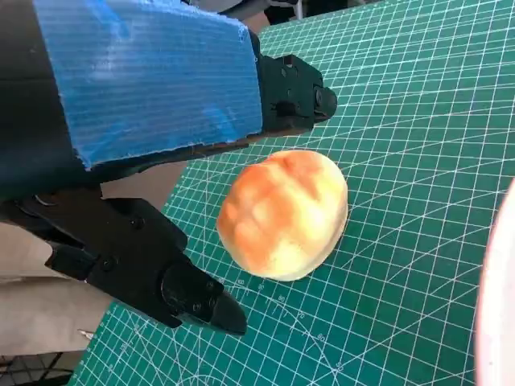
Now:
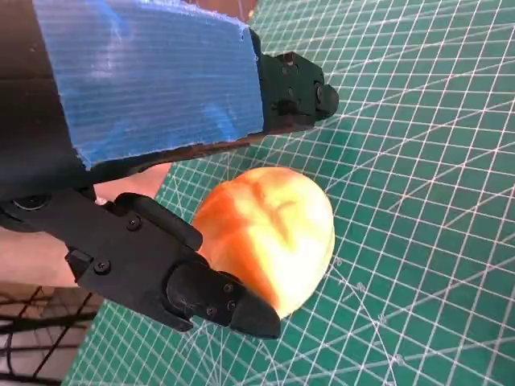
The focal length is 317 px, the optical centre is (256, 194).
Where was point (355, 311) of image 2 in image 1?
[316, 360]
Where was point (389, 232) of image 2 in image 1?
[343, 287]
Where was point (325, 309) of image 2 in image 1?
[291, 359]
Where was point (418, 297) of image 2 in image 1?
[368, 345]
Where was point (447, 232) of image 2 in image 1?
[390, 286]
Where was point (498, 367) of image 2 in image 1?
out of view
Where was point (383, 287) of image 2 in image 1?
[340, 337]
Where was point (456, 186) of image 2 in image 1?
[395, 246]
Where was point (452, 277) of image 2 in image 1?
[395, 326]
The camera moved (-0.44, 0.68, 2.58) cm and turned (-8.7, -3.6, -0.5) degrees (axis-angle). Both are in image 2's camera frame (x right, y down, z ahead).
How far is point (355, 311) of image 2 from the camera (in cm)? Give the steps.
Same point in image 1: (316, 360)
Lens distortion: small
Without the rotation = (316, 360) rotated by (8.7, 3.6, 0.5) degrees = (331, 305)
Shift in x = 331 - 355 = -24 px
Pixels from centre = 331 - 256 = 75 px
Depth = (focal length × move right - pixels from centre × move ahead) / shift = (317 × (-0.44) - 75 × 2.58) / (-24) = (-139.48 - 193.5) / (-24) = -332.98 / (-24) = 13.9 cm
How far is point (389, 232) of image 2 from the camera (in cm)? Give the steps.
Same point in image 1: (343, 287)
Lens distortion: small
Without the rotation = (343, 287) rotated by (8.7, 3.6, 0.5) degrees = (361, 239)
Shift in x = 361 - 389 = -28 px
Pixels from centre = 361 - 256 = 105 px
Depth = (focal length × move right - pixels from centre × move ahead) / shift = (317 × (-0.44) - 105 × 2.58) / (-28) = (-139.48 - 270.9) / (-28) = -410.38 / (-28) = 14.7 cm
